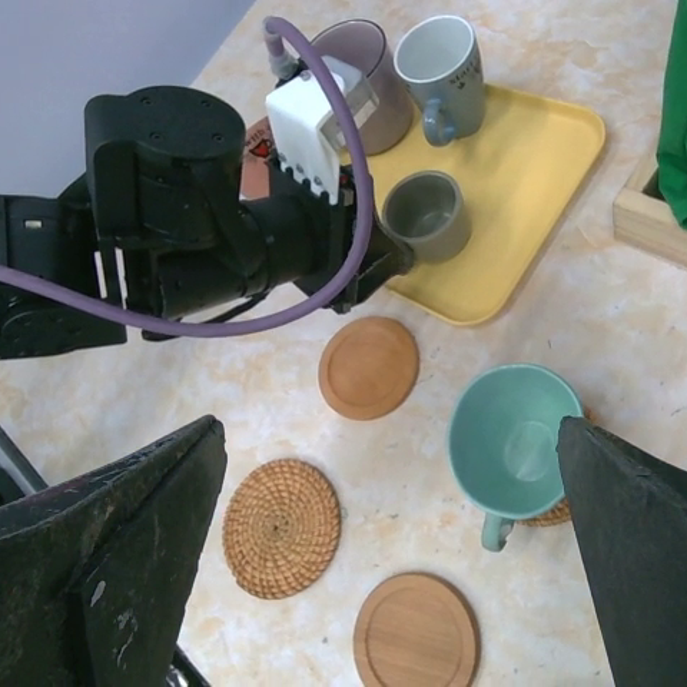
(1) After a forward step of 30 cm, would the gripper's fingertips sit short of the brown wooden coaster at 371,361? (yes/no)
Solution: No.
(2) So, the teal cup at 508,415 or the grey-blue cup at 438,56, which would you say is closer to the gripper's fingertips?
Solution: The teal cup.
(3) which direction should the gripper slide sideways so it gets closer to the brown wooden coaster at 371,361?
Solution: Left.
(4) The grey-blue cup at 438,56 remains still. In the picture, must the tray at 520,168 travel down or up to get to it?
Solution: Up.
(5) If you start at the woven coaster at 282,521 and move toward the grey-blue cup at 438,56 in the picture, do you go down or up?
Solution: Up.
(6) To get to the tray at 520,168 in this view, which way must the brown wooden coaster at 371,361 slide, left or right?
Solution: Right.
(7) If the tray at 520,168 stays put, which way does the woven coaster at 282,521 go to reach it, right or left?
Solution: Right.
